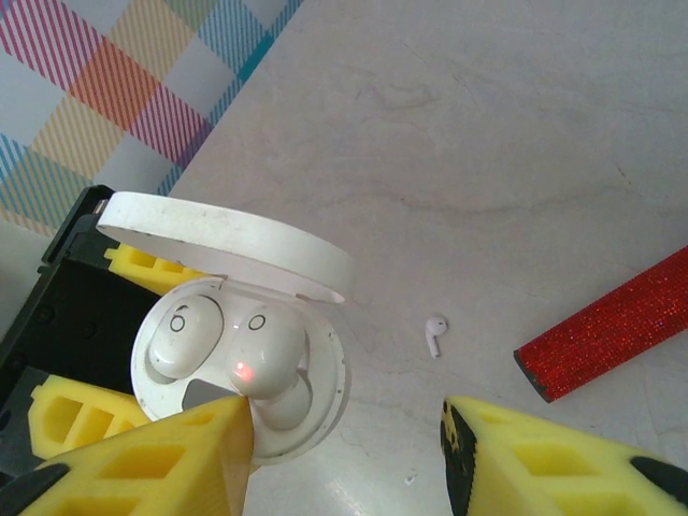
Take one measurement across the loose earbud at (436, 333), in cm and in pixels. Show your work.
Real size ≈ 3.3 cm
Opposite edges: (436, 316), (436, 357)
Apparent size = 357 − 316 = 41 px
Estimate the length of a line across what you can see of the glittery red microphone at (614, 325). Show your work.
Real size ≈ 3.9 cm
Opposite edges: (599, 299), (633, 357)
Apparent size = √((633 − 599)² + (357 − 299)²) = 67 px
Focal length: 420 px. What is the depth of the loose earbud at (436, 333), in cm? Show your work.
Distance from the camera = focal length × real size / apparent size = 420 × 3.3 / 41 = 33.8 cm
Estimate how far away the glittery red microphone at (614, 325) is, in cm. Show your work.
Distance from the camera = focal length × real size / apparent size = 420 × 3.9 / 67 = 24.4 cm
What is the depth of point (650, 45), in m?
0.34
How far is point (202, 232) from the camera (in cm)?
7.5
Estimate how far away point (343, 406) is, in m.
0.10
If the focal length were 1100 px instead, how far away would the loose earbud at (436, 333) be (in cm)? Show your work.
Distance from the camera = focal length × real size / apparent size = 1100 × 3.3 / 41 = 88.5 cm
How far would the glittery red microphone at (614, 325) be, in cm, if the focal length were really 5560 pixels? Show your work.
Distance from the camera = focal length × real size / apparent size = 5560 × 3.9 / 67 = 323.6 cm
